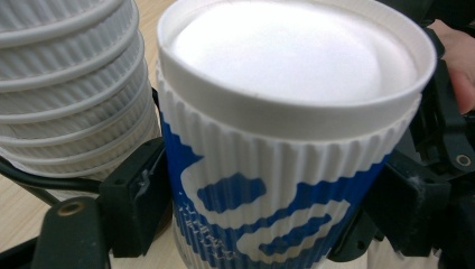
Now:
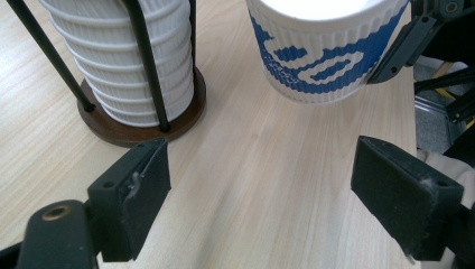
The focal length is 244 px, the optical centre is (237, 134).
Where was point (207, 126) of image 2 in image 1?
hidden
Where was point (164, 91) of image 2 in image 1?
hidden
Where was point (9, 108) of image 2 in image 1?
out of view
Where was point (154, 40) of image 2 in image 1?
hidden
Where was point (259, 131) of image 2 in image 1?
hidden
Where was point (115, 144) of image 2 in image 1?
hidden
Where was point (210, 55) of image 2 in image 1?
hidden
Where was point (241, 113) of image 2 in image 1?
hidden
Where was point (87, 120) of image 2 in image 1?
hidden
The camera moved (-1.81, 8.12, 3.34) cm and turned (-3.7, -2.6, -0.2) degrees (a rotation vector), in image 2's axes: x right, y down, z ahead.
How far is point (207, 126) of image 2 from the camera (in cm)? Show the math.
In image 1: hidden, so can't triangulate
Estimated depth ≈ 21.6 cm
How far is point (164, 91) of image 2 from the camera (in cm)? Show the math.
In image 1: hidden, so can't triangulate
Estimated depth ≈ 17.0 cm
